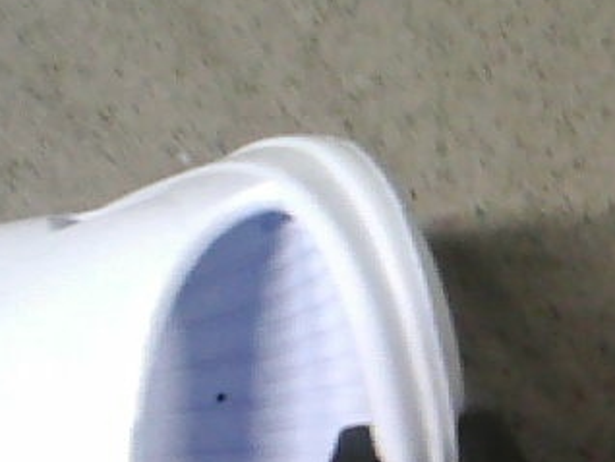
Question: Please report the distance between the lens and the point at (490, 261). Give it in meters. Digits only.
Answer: 0.263

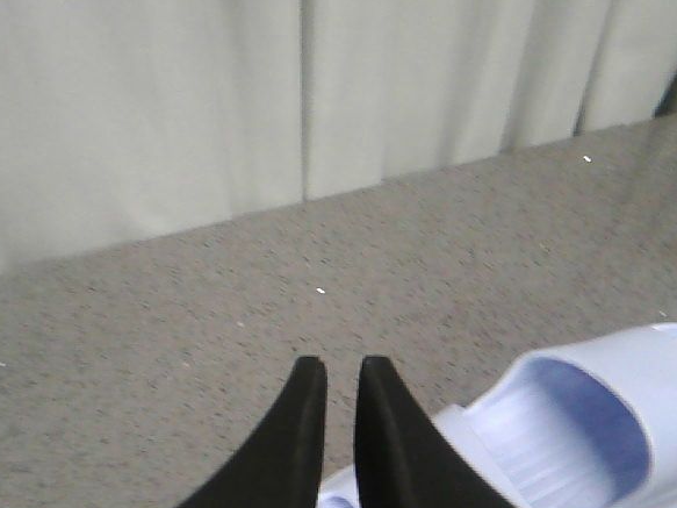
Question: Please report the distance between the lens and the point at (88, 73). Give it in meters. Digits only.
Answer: 0.386

